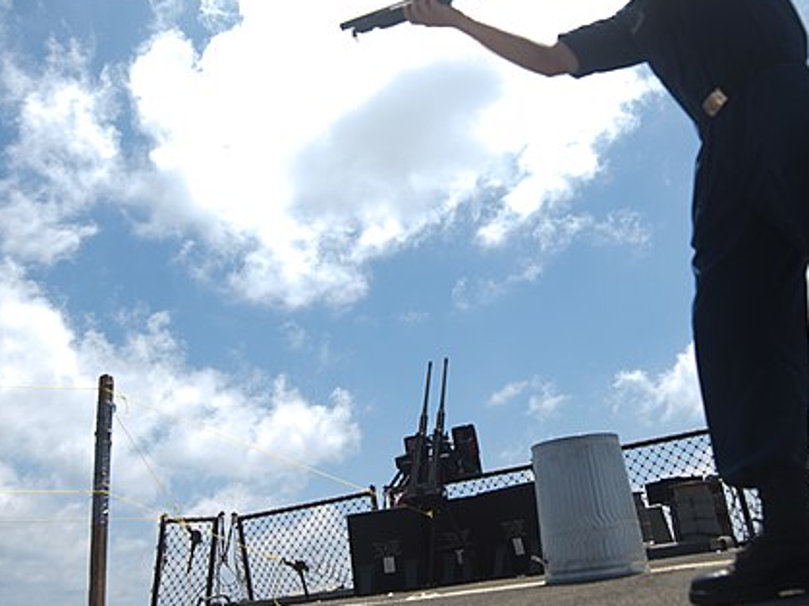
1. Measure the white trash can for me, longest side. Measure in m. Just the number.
0.55
